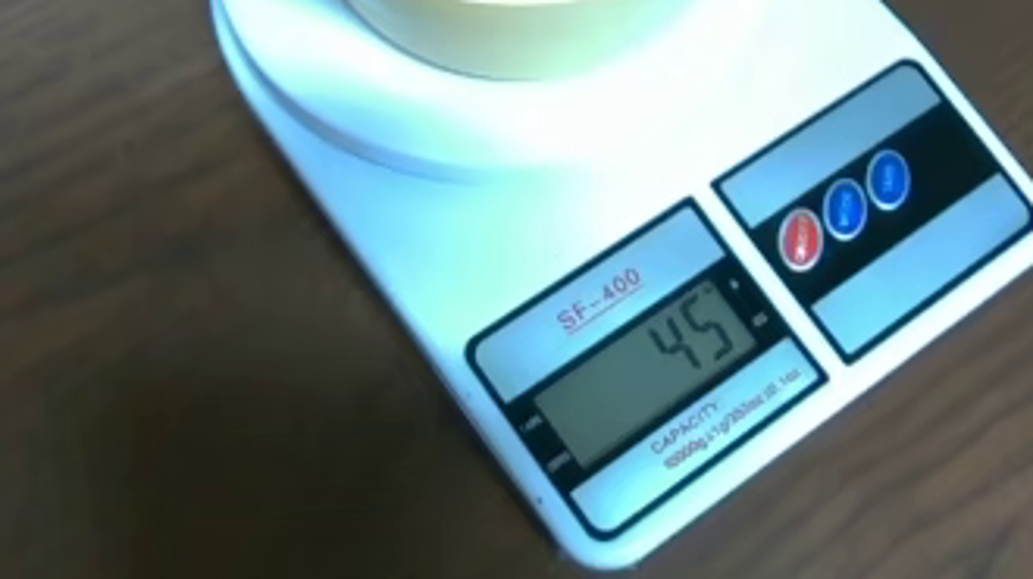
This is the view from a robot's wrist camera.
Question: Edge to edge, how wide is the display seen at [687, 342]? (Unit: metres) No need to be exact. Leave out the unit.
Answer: 0.02

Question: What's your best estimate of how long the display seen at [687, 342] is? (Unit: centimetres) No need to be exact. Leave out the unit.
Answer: 5

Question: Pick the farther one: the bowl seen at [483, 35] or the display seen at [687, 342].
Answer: display

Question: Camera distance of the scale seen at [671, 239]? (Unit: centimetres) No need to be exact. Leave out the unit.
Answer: 24

